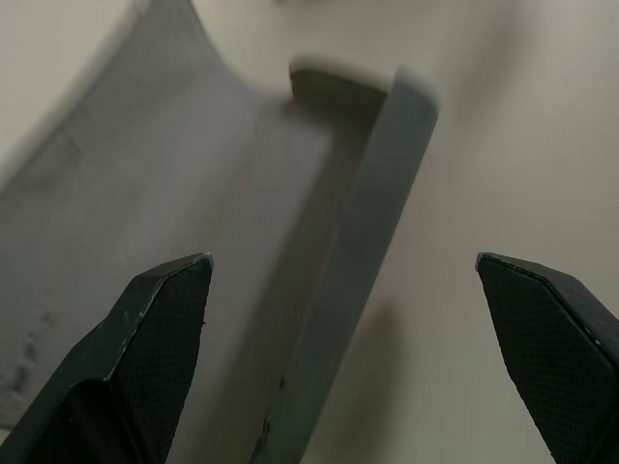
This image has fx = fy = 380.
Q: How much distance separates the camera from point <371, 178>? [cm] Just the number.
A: 11.2
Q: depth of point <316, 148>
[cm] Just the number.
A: 15.3
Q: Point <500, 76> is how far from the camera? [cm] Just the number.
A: 16.1
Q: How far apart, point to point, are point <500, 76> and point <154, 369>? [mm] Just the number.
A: 169
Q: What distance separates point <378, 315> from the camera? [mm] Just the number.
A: 123
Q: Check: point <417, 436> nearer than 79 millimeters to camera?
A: no
